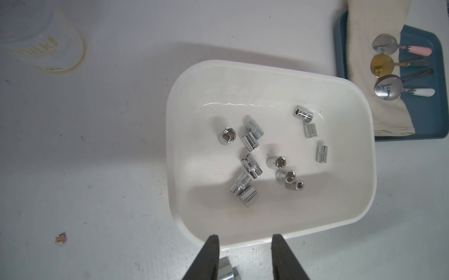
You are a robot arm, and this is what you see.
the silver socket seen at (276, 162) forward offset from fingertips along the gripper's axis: 0.129 meters
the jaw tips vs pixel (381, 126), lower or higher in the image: lower
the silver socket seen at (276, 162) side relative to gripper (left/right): right
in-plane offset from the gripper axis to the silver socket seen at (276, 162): right by 0.060 meters, down by 0.032 meters
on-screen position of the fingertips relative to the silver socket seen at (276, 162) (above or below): below
